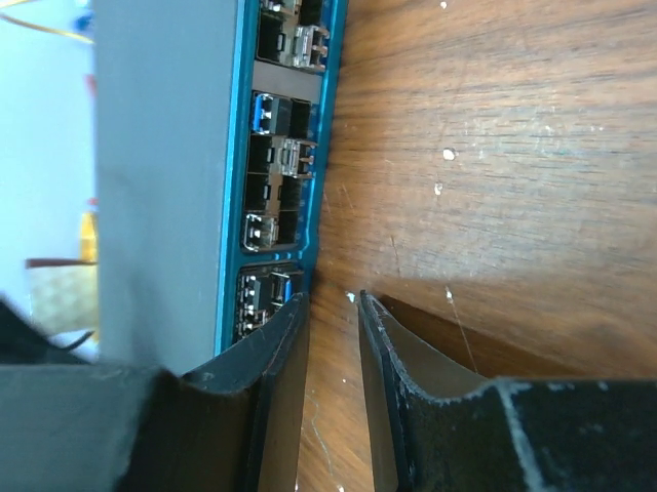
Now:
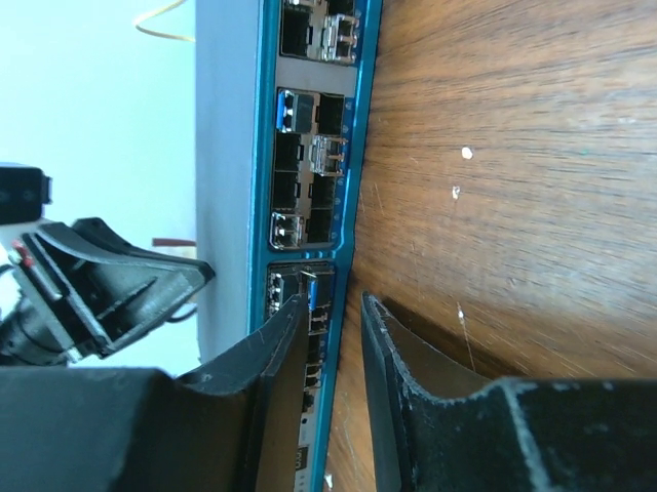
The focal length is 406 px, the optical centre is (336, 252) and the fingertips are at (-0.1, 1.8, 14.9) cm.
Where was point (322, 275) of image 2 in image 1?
[293, 275]
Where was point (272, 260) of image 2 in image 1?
[244, 263]
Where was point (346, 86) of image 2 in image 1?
[312, 93]
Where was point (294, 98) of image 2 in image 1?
[273, 102]
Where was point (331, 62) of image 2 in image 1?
[301, 69]
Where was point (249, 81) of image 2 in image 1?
[220, 83]
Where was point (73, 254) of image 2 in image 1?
out of view
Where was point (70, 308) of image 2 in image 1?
out of view
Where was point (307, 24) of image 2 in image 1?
[279, 31]
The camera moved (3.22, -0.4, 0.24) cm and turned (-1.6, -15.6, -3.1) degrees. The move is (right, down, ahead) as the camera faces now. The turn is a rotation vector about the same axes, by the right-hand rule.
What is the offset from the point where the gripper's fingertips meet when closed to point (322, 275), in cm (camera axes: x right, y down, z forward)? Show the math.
Same point in image 1: (293, 275)
Lens distortion: small
With the camera's turn undone = (293, 275) rotated by (1.6, 15.6, 3.1) degrees = (403, 264)
Disparity in x = 403 - 322 = 81 px
Pixels from centre = 403 - 336 = 67 px
Depth = (focal length × move right - pixels from centre × move ahead) / disparity = (406 × 3.22 - 67 × 0.24) / 81 = (1307.32 - 16.08) / 81 = 1291.24 / 81 = 15.9 cm
Right of the camera = (x - centre x) × depth / focal length = (322 - 336) × 15.9 / 406 = -0.5 cm
Down from the camera = (y - centre y) × depth / focal length = (275 - 252) × 15.9 / 406 = 0.9 cm
From the fingertips = (right, down, depth) - fingertips = (-0.5, 0.9, 15.9) - (-0.1, 1.8, 14.9) = (-0.4, -0.9, 1.0) cm
Between the fingers? maybe
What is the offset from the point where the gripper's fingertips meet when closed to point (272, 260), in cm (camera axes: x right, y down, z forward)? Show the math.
Same point in image 1: (244, 263)
Lens distortion: small
With the camera's turn undone = (244, 263) rotated by (1.6, 15.6, 3.1) degrees = (356, 250)
Disparity in x = 356 - 272 = 84 px
Pixels from centre = 356 - 336 = 20 px
Depth = (focal length × move right - pixels from centre × move ahead) / disparity = (406 × 3.22 - 20 × 0.24) / 84 = (1307.32 - 4.8) / 84 = 1302.52 / 84 = 15.5 cm
Right of the camera = (x - centre x) × depth / focal length = (272 - 336) × 15.5 / 406 = -2.4 cm
Down from the camera = (y - centre y) × depth / focal length = (260 - 252) × 15.5 / 406 = 0.3 cm
From the fingertips = (right, down, depth) - fingertips = (-2.4, 0.3, 15.5) - (-0.1, 1.8, 14.9) = (-2.3, -1.5, 0.6) cm
Between the fingers? no
